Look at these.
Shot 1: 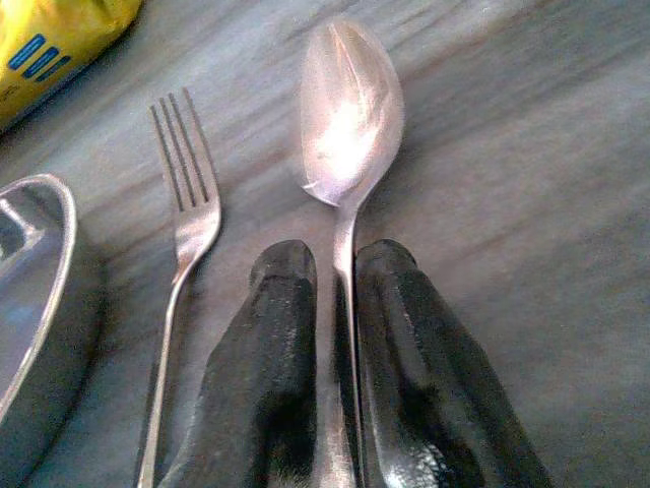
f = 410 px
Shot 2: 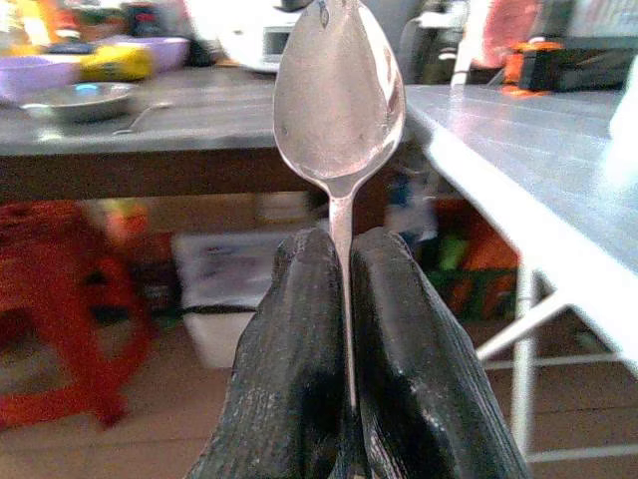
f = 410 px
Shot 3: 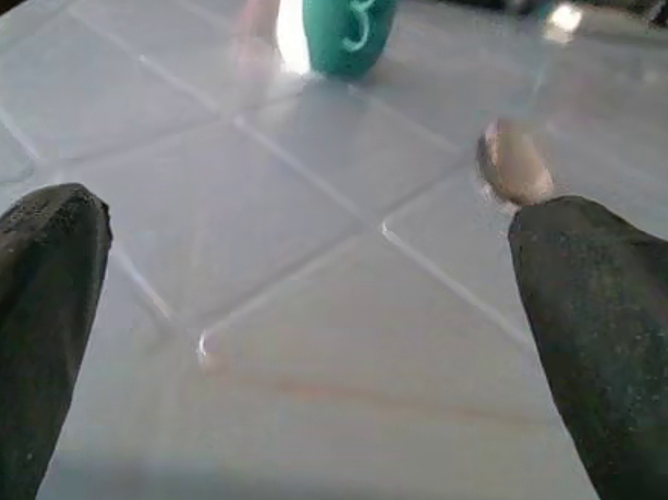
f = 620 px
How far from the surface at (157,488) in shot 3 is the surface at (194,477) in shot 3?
About 0.9 centimetres, straight-line.
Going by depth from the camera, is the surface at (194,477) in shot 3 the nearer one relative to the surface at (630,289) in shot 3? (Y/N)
N
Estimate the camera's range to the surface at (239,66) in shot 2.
Roughly 97.0 centimetres from the viewpoint.
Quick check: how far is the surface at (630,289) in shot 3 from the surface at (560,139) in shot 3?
~34.0 centimetres
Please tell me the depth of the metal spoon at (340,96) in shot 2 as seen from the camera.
The metal spoon at (340,96) in shot 2 sits about 12.2 centimetres away.
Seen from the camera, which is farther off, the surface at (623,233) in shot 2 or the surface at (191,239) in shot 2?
The surface at (191,239) in shot 2 lies farther out.
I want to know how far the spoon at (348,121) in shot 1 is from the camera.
The camera is 12.9 centimetres from the spoon at (348,121) in shot 1.
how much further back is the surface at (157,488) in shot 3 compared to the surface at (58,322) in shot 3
Just about 6.0 centimetres.
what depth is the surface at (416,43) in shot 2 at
The surface at (416,43) in shot 2 sits about 93.4 centimetres away.
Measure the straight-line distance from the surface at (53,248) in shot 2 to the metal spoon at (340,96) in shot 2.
It's about 88.0 centimetres.
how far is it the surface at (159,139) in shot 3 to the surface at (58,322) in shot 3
Around 19.5 centimetres.
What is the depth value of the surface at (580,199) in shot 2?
It's about 32.8 centimetres away.
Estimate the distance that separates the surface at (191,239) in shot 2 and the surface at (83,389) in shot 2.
It's about 43.8 centimetres.
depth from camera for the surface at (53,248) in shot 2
It's about 81.1 centimetres away.
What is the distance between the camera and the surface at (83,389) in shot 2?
It's about 87.9 centimetres away.
